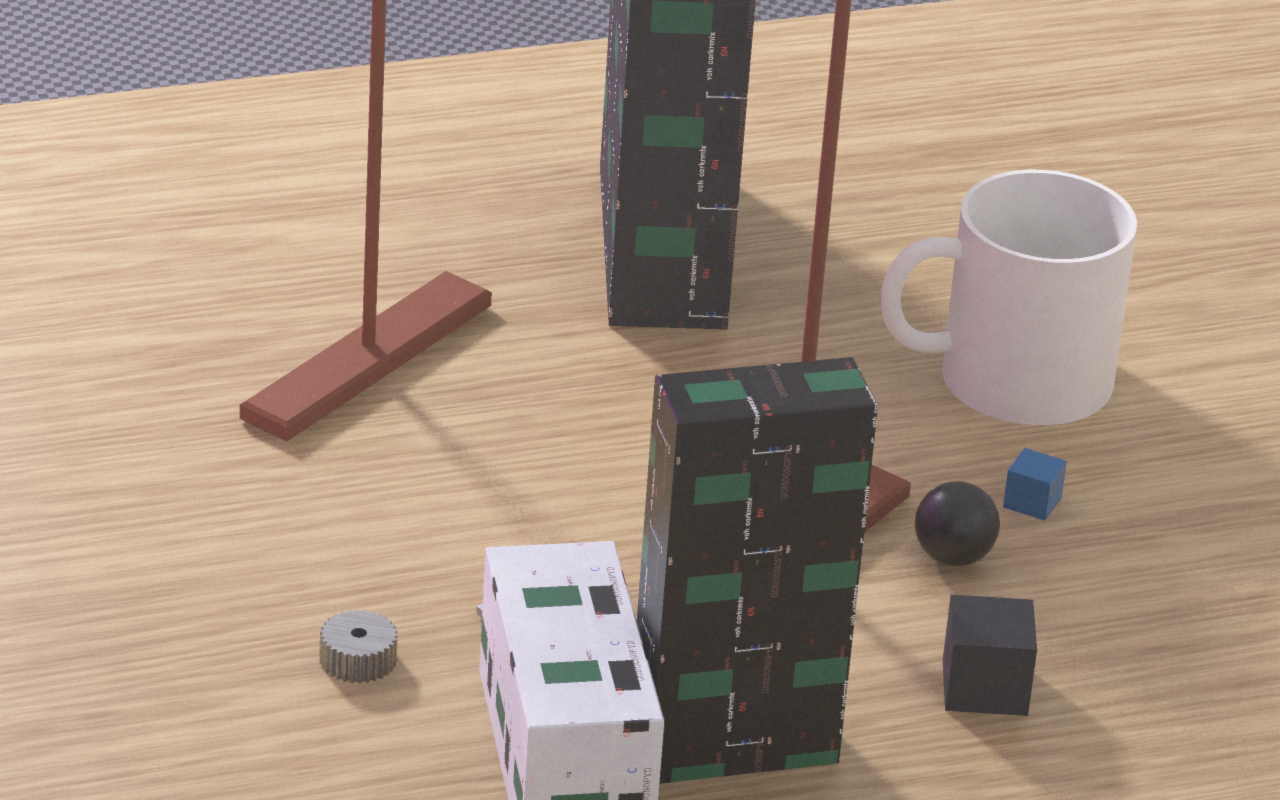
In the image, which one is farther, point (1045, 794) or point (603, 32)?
point (603, 32)

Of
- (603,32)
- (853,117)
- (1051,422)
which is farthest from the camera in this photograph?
(603,32)

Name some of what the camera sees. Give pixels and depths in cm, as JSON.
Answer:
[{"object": "box", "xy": [754, 562], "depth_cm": 186.9}, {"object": "mug", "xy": [1028, 296], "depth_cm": 213.6}]

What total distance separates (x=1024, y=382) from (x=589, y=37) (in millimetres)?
1855

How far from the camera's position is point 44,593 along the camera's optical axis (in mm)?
2014

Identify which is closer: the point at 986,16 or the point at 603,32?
the point at 986,16

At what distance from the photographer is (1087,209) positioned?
7.201ft

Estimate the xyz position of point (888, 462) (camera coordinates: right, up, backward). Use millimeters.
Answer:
(120, -30, -2141)

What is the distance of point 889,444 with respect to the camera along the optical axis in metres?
2.154

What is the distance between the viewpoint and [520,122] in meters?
2.389

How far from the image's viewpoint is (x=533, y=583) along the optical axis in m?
1.925

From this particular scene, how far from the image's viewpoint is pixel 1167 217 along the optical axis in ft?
7.700

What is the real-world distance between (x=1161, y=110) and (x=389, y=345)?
0.506 metres

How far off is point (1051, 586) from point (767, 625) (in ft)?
0.731

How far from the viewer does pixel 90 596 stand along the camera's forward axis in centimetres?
201.4

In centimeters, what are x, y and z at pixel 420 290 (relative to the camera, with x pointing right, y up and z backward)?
(-11.0, 5.5, -222.2)

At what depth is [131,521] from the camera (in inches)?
81.25

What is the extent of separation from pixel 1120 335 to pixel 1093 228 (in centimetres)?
5.6
